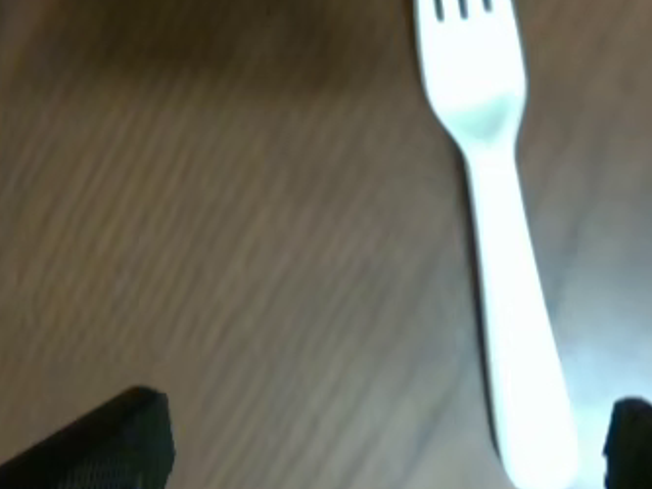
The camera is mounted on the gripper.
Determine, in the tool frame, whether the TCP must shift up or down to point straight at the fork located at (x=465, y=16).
up
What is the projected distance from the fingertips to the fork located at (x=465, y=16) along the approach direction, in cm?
9.3
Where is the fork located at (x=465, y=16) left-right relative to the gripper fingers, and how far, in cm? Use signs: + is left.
-2.0
